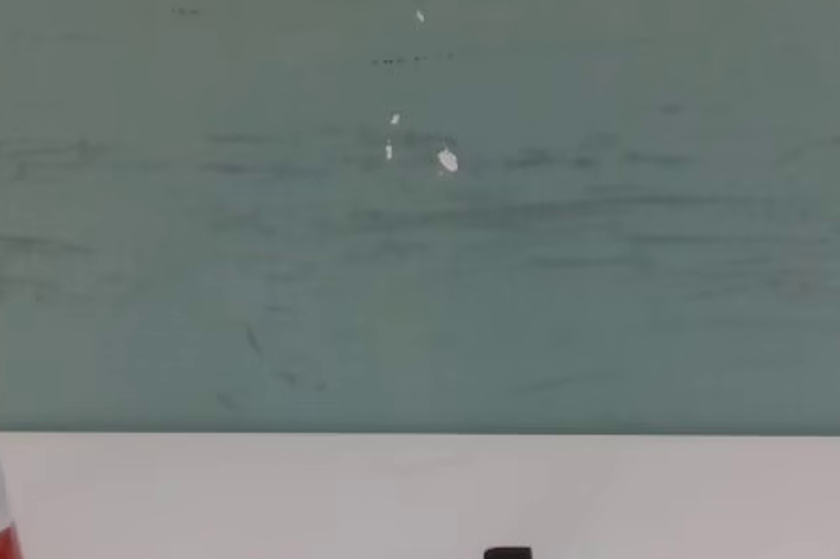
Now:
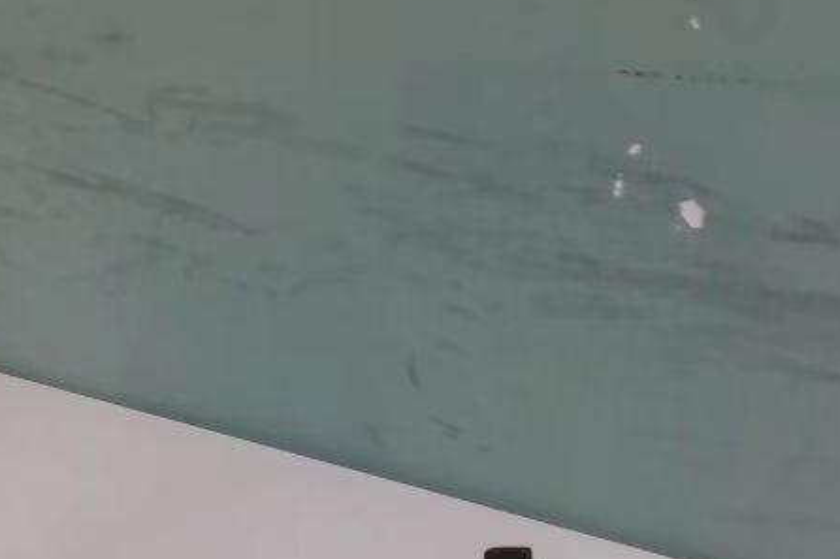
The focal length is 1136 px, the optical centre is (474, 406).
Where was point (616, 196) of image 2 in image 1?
[389, 159]
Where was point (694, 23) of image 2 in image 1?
[420, 16]
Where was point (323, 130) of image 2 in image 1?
[139, 152]
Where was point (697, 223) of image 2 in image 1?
[453, 166]
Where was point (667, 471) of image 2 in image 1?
[470, 367]
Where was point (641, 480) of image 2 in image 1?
[452, 380]
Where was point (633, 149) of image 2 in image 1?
[394, 119]
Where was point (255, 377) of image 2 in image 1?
[114, 375]
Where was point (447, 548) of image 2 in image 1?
[310, 463]
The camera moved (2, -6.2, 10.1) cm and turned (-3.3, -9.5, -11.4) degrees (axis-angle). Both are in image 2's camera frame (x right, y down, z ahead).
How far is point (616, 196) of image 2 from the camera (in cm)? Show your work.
Same point in image 1: (389, 159)
Lens distortion: small
With the camera's turn undone = (389, 159) rotated by (3.3, 9.5, 11.4) degrees = (635, 95)
Shift in y = 95 − 196 = -101 px
Pixels from centre = 95 − 406 = -311 px
Depth = (focal length × move down − pixels from centre × move ahead) / shift = (1136 × (-6.2) − (-311) × 10.1) / (-101) = (-7043.2 − (-3141.1)) / (-101) = -3902.1 / (-101) = 38.6 cm
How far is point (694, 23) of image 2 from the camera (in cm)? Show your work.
Same point in image 1: (420, 16)
Lens distortion: small
With the camera's turn undone = (420, 16) rotated by (3.3, 9.5, 11.4) degrees = (697, -48)
Shift in y = -48 − 23 = -71 px
Pixels from centre = -48 − 406 = -454 px
Depth = (focal length × move down − pixels from centre × move ahead) / shift = (1136 × (-6.2) − (-454) × 10.1) / (-71) = (-7043.2 − (-4585.4)) / (-71) = -2457.8 / (-71) = 34.6 cm
